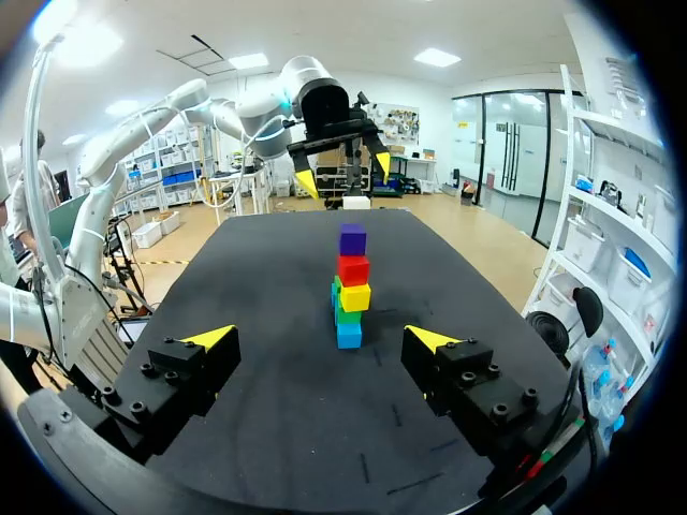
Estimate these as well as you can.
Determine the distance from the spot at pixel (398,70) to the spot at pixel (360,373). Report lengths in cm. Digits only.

486.2

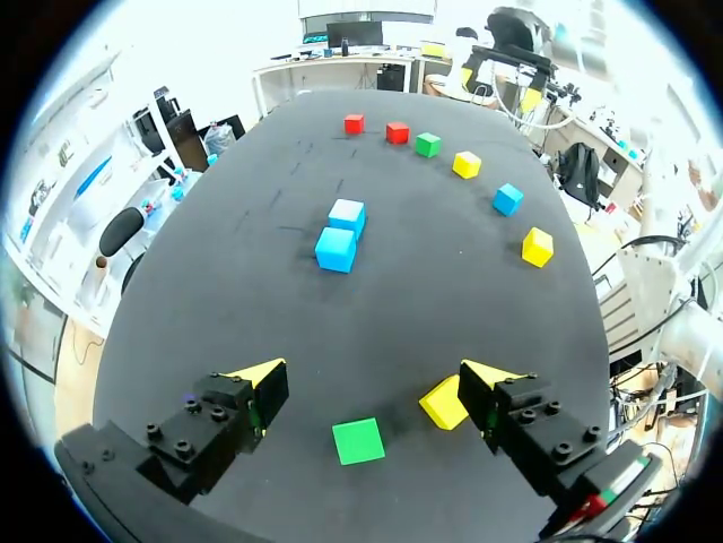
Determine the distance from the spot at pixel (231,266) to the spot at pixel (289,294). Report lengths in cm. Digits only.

8.8

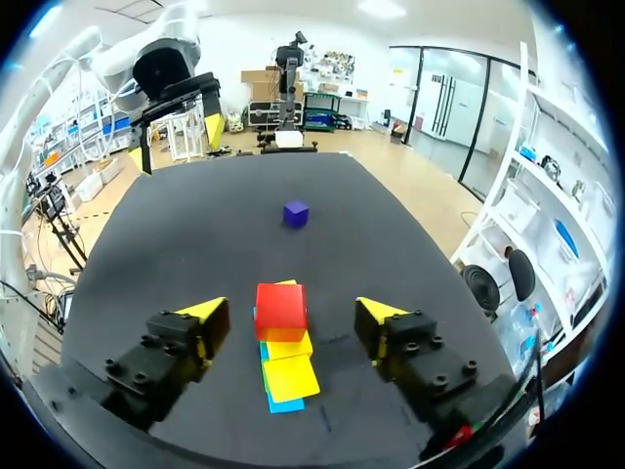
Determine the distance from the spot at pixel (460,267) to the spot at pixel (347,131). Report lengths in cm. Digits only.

351.1

